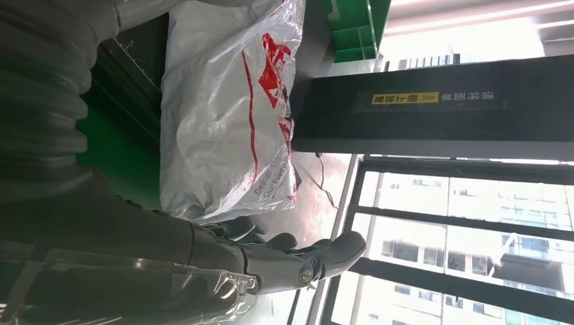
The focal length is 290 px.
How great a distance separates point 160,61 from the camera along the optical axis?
0.248m

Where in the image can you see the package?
(216,115)

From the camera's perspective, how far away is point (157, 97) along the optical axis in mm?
250
